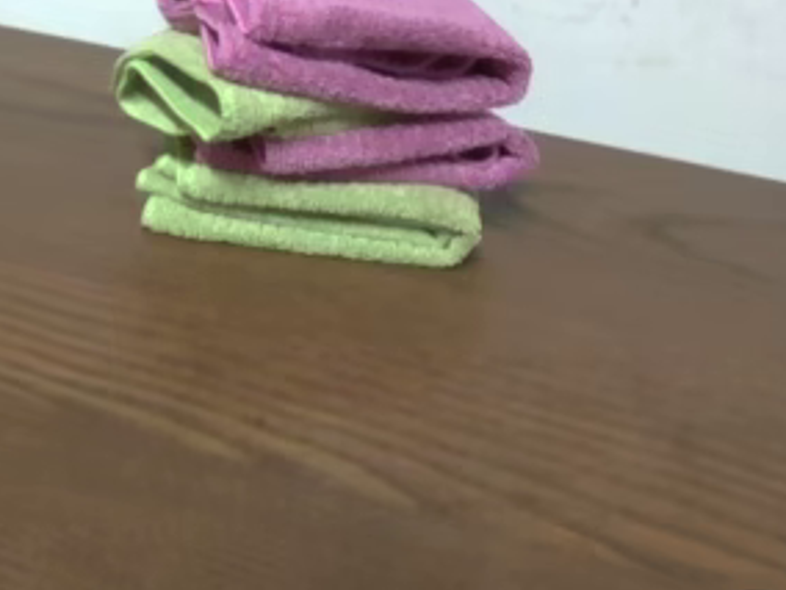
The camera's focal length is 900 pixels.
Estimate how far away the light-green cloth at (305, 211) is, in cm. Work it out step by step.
True span ≈ 16.0 cm
Edge pixels: (146, 192), (481, 233)
Apparent span = √((481 − 146)² + (233 − 192)²) = 337 px
Depth = focal length × true span ÷ apparent span = 900 × 16.0 ÷ 337 = 42.7 cm
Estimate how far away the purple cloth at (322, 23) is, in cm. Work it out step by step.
True span ≈ 16.2 cm
Edge pixels: (159, 4), (522, 47)
Apparent span = √((522 − 159)² + (47 − 4)²) = 366 px
Depth = focal length × true span ÷ apparent span = 900 × 16.2 ÷ 366 = 39.8 cm
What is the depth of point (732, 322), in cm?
42.2
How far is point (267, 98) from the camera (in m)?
0.37
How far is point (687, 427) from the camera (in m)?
0.36
